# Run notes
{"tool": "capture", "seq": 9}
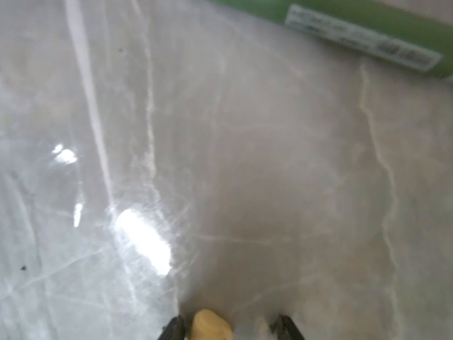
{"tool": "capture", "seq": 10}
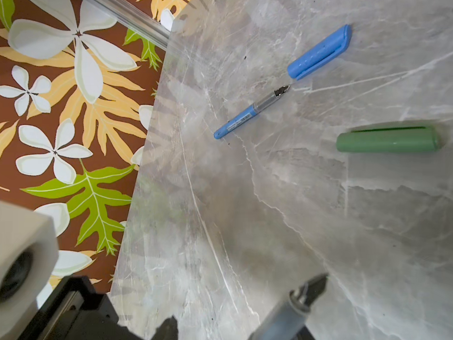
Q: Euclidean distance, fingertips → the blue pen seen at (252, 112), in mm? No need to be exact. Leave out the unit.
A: 224
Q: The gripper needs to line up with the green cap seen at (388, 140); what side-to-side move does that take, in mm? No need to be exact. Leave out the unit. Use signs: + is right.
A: 100
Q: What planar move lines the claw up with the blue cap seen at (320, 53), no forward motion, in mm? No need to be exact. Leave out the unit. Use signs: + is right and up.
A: 78, 98
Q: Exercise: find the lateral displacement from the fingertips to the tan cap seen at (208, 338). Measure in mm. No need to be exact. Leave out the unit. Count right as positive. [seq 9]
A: -8
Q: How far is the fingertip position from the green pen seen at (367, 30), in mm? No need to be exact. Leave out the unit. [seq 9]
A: 105
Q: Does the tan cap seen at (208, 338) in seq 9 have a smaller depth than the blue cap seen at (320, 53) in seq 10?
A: yes
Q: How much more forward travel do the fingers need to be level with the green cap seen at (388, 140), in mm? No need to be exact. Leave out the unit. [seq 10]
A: 87
